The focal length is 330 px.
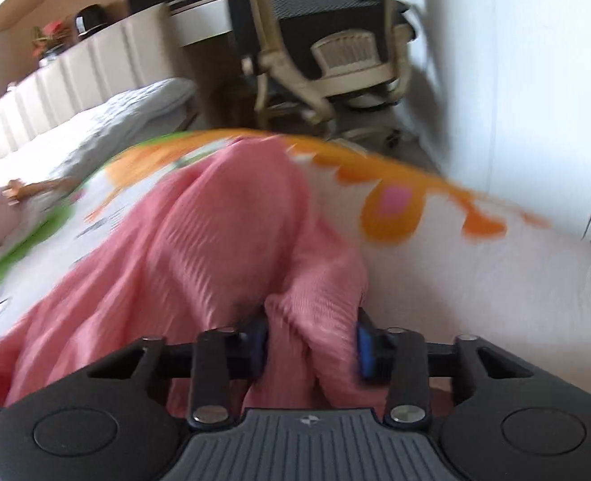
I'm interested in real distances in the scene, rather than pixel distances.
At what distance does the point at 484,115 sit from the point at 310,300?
0.83 metres

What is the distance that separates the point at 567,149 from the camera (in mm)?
421

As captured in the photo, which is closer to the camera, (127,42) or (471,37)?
(471,37)

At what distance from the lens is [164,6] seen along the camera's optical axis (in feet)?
3.49

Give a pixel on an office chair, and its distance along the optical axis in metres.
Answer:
(332,28), 0.806 metres

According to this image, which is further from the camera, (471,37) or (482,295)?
(471,37)

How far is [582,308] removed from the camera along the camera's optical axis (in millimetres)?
120

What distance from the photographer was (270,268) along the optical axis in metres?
0.15

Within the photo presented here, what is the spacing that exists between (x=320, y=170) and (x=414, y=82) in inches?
45.15

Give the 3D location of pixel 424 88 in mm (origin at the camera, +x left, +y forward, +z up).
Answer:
(-472, 1082, 561)

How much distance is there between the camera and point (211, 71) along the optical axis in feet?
4.59

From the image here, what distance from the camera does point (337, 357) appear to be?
10.5cm

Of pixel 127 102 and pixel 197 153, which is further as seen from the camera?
pixel 127 102

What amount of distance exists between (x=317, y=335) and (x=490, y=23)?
783mm

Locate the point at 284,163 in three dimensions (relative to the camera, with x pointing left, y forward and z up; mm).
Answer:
(6, 185, 43)

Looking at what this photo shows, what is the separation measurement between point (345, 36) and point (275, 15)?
8.65 inches

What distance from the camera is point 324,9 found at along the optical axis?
76.6 centimetres

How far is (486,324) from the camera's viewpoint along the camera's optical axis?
5.38 inches
